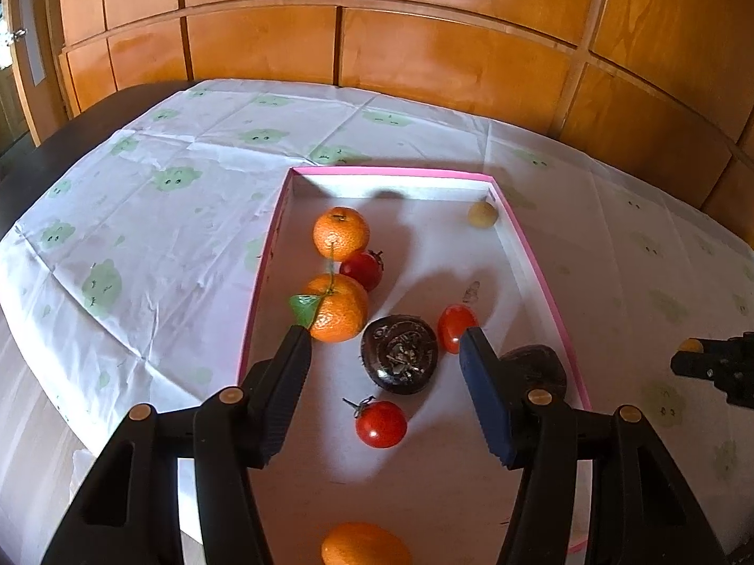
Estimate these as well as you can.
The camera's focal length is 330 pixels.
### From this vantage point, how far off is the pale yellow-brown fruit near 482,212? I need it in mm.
264

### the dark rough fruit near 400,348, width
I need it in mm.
41

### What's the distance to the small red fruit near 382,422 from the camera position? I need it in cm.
13.8

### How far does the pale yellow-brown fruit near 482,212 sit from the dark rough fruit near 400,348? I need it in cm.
14.7

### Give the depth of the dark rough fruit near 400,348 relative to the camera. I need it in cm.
16.6

